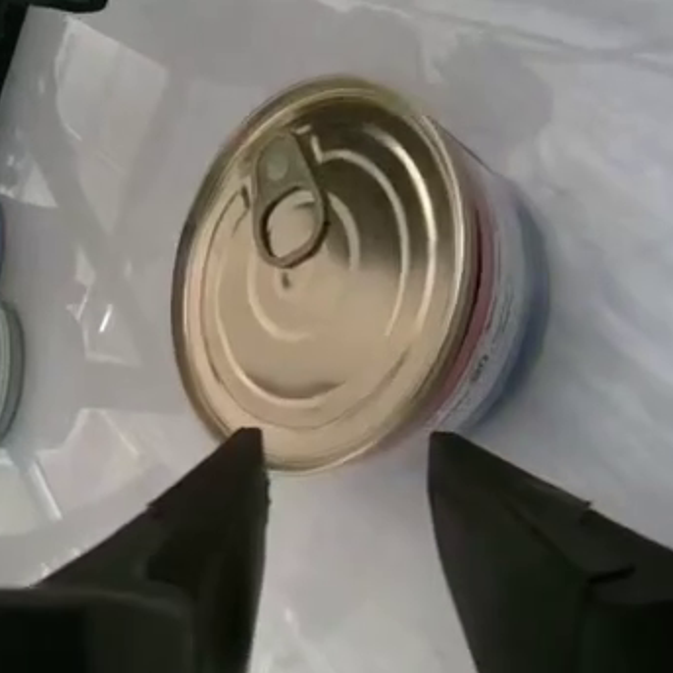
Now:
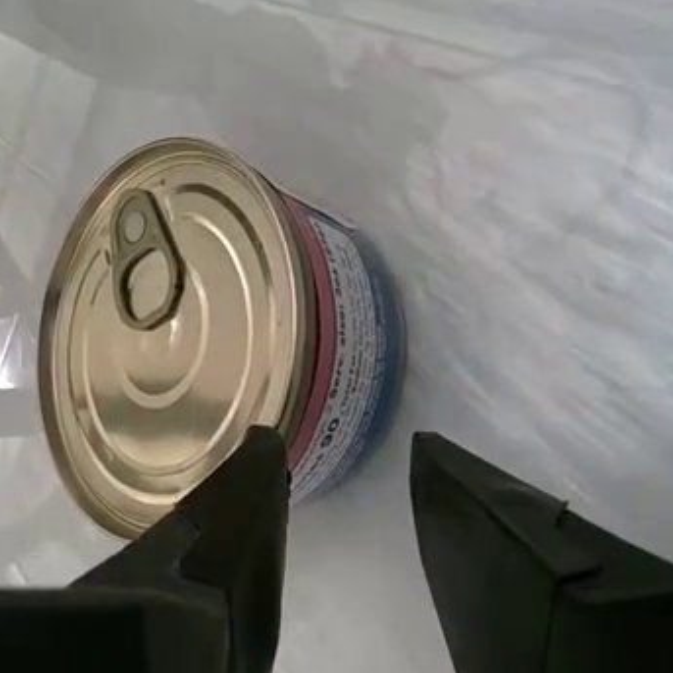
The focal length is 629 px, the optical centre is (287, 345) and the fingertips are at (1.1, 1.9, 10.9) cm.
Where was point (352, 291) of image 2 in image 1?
[507, 229]
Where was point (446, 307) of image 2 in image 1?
[591, 256]
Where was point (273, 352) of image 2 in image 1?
[432, 284]
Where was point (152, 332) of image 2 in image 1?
[291, 270]
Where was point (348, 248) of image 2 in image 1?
[495, 192]
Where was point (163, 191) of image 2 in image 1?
[312, 131]
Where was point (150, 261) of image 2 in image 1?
[294, 200]
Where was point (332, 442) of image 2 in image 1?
[480, 379]
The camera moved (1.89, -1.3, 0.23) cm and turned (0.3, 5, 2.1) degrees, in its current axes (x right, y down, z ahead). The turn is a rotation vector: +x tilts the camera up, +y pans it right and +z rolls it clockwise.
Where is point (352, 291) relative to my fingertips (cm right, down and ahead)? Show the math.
Match in image 1: (507, 229)
Lens distortion: small
Corrected for the turn = (507, 229) rotated by (-0.3, -5, -2.1) degrees = (443, 229)
Disparity in x = 443 - 352 = 91 px
Pixels from centre = 443 - 287 = 156 px
Depth = (focal length * move right - pixels from centre * move ahead) / disparity = (629 * 1.89 - 156 * 0.23) / 91 = (1188.81 - 35.88) / 91 = 1152.93 / 91 = 12.7 cm
Right of the camera = (x - centre x) * depth / focal length = (352 - 287) * 12.7 / 629 = 1.3 cm
Down from the camera = (y - centre y) * depth / focal length = (291 - 345) * 12.7 / 629 = -1.1 cm
Offset = (right, down, depth) - fingertips = (1.3, -1.1, 12.7) - (1.1, 1.9, 10.9) = (0.2, -3.0, 1.8) cm
Between the fingers? no
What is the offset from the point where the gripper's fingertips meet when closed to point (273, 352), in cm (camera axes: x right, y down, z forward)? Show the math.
Match in image 1: (432, 284)
Lens distortion: small
Corrected for the turn = (432, 284) rotated by (-0.3, -5, -2.1) degrees = (373, 284)
Disparity in x = 373 - 273 = 100 px
Pixels from centre = 373 - 287 = 86 px
Depth = (focal length * move right - pixels from centre * move ahead) / disparity = (629 * 1.89 - 86 * 0.23) / 100 = (1188.81 - 19.78) / 100 = 1169.03 / 100 = 11.7 cm
Right of the camera = (x - centre x) * depth / focal length = (273 - 287) * 11.7 / 629 = -0.3 cm
Down from the camera = (y - centre y) * depth / focal length = (352 - 345) * 11.7 / 629 = 0.1 cm
Offset = (right, down, depth) - fingertips = (-0.3, 0.1, 11.7) - (1.1, 1.9, 10.9) = (-1.4, -1.8, 0.8) cm
Between the fingers? maybe
